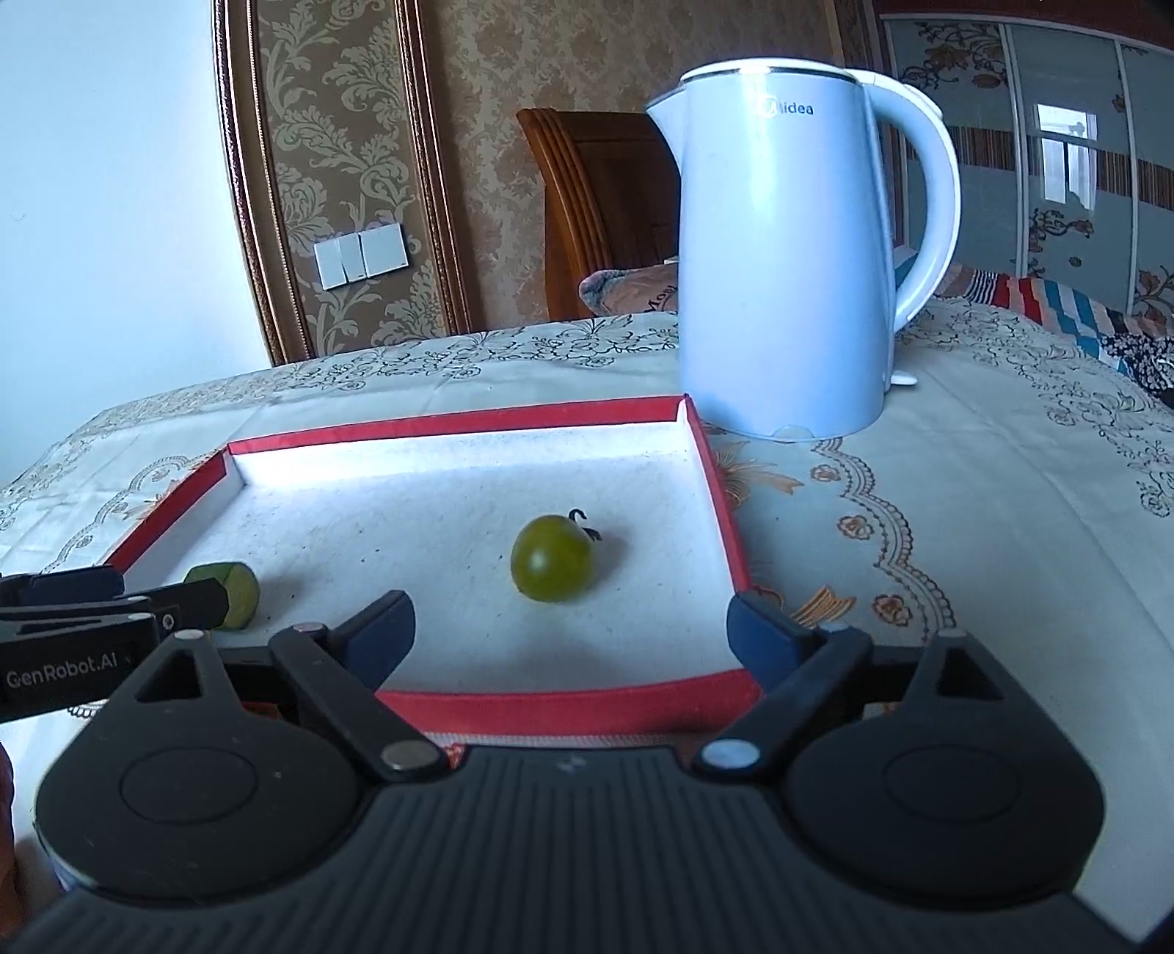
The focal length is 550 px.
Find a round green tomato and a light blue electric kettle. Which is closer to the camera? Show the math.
Round green tomato: at (552, 558), depth ≈ 20.4 cm
Light blue electric kettle: at (793, 265), depth ≈ 27.9 cm
Depths: 20.4 < 27.9
Closer: round green tomato
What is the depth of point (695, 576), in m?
0.222
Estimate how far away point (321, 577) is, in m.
0.250
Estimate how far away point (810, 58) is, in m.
1.681
